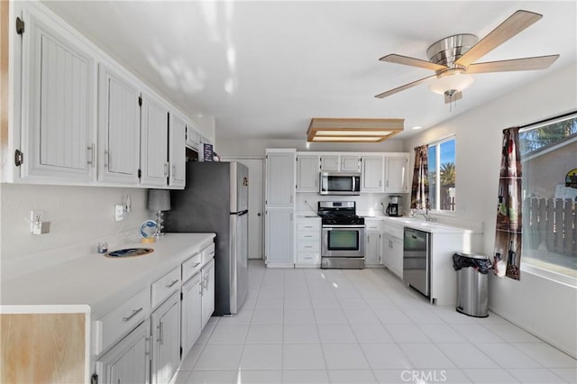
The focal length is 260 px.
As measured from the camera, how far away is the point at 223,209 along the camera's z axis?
2.80 meters

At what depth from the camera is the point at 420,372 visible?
1969mm

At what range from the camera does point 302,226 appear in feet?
15.8

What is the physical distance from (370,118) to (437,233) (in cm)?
183

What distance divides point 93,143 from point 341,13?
164 cm

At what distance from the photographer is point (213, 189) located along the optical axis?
2.81 m

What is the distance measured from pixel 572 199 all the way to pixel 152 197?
3.81m

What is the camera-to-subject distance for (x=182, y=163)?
267 cm

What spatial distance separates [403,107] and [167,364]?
3.57 m

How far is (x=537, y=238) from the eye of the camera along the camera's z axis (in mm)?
2570

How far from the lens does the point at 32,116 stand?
3.58 feet

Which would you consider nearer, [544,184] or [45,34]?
[45,34]

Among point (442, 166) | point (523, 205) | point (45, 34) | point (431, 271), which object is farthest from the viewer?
point (442, 166)

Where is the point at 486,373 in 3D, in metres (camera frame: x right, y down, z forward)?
(1.51, 1.38, 1.96)

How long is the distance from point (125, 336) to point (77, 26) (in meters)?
1.97

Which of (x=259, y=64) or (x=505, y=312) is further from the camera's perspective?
(x=505, y=312)

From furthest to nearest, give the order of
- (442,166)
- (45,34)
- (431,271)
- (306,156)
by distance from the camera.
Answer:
(306,156)
(442,166)
(431,271)
(45,34)

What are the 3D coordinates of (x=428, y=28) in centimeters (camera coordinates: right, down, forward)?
(92, -107, 169)

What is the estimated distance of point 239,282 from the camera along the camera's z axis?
2.95 meters

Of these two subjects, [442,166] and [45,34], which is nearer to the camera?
[45,34]

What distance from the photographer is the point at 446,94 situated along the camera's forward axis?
206cm

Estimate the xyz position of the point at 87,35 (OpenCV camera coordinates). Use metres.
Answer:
(-1.42, -1.10, 1.82)

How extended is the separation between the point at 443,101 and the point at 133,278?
3.55 m
